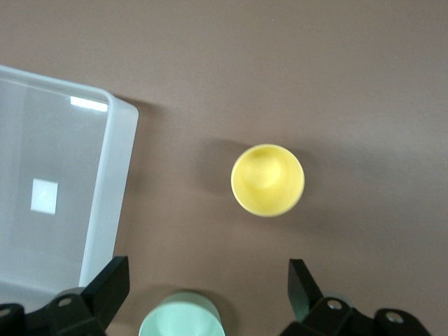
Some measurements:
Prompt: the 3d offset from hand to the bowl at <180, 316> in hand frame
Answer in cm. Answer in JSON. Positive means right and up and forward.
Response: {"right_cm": -5.7, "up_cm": -17.4, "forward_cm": 22.2}

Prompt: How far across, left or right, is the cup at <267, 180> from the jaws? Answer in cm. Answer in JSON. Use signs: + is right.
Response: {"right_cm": 6.6}

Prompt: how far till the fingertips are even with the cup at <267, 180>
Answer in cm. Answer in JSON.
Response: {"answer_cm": 20.6}

